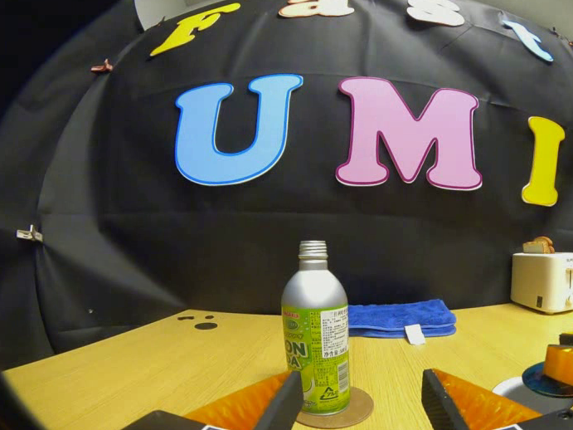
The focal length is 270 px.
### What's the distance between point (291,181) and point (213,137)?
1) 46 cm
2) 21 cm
2

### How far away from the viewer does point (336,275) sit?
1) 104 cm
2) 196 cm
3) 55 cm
3

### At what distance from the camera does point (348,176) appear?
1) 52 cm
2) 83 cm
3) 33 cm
1

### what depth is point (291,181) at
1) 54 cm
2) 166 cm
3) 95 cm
1

